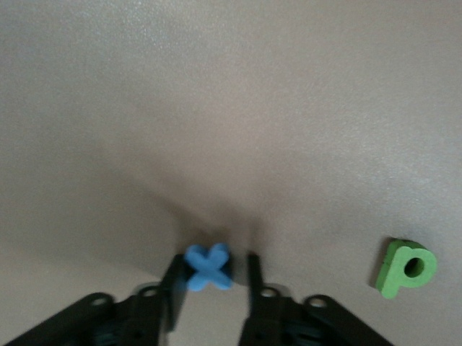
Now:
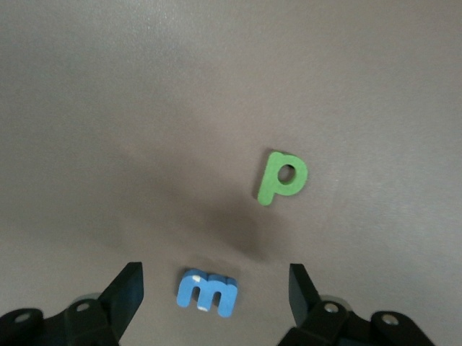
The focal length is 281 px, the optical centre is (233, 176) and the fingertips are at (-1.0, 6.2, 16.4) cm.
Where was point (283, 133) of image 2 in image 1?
[406, 222]
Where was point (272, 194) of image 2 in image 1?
[397, 287]
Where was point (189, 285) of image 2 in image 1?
out of view
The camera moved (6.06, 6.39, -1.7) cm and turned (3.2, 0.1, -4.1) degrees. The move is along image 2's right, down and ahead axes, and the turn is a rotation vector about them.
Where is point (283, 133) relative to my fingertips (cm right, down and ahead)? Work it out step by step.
In image 1: (406, 222)
Lens distortion: small
Without the rotation = (406, 222) rotated by (-3.2, -0.1, 4.1) degrees = (403, 251)
Shift in x = 403 - 283 = 120 px
Pixels from centre = 403 - 233 = 170 px
Depth = (focal length × move right - pixels from centre × move ahead) / shift = (281 × 6.06 - 170 × (-1.7)) / 120 = (1702.86 - (-289)) / 120 = 1991.86 / 120 = 16.6 cm
Right of the camera = (x - centre x) × depth / focal length = (283 - 233) × 16.6 / 281 = 3.0 cm
Down from the camera = (y - centre y) × depth / focal length = (133 - 176) × 16.6 / 281 = -2.5 cm
From the fingertips = (right, down, depth) - fingertips = (3.0, -2.5, 16.6) - (-1.0, 6.2, 16.4) = (4.0, -8.7, 0.2) cm
Between the fingers? no
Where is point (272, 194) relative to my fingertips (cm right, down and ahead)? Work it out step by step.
In image 1: (397, 287)
Lens distortion: small
Without the rotation = (397, 287) rotated by (-3.2, -0.1, 4.1) degrees = (391, 317)
Shift in y = 317 - 194 = 123 px
Pixels from centre = 317 - 176 = 141 px
Depth = (focal length × move down - pixels from centre × move ahead) / shift = (281 × 6.39 - 141 × (-1.7)) / 123 = (1795.59 - (-239.7)) / 123 = 2035.29 / 123 = 16.5 cm
Right of the camera = (x - centre x) × depth / focal length = (272 - 233) × 16.5 / 281 = 2.3 cm
Down from the camera = (y - centre y) × depth / focal length = (194 - 176) × 16.5 / 281 = 1.1 cm
From the fingertips = (right, down, depth) - fingertips = (2.3, 1.1, 16.5) - (-1.0, 6.2, 16.4) = (3.3, -5.1, 0.1) cm
Between the fingers? no
